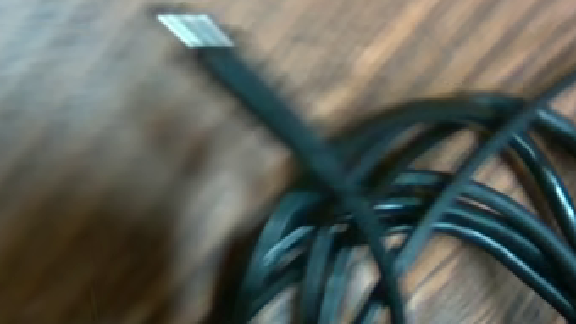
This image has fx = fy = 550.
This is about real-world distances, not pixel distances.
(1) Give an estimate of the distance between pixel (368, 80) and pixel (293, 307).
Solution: 5.5 cm
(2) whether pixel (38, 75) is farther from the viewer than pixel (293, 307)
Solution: no
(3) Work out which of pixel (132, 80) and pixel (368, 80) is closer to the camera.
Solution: pixel (132, 80)
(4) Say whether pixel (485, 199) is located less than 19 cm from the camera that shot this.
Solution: yes
